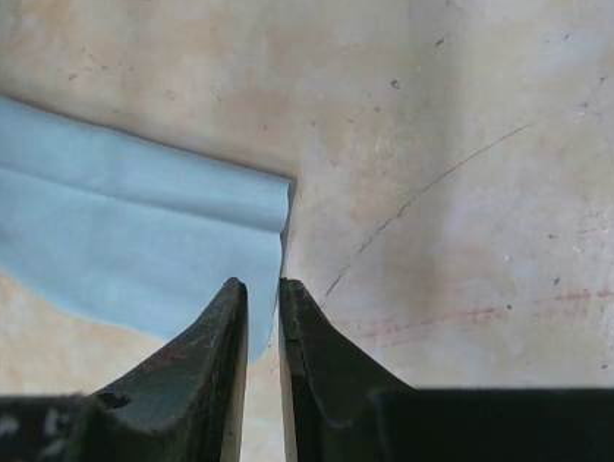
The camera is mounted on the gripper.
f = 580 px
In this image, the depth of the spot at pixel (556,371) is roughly 6.6 in.
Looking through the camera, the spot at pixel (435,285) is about 6.8 in away.
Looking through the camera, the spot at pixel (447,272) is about 6.8 in away.
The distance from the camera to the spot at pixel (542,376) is 6.6 in.
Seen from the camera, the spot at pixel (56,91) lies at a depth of 8.2 in.
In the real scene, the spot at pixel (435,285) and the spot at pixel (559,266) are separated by 1.3 in, point to point.
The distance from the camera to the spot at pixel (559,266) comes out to 6.4 in.
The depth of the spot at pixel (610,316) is 6.3 in.
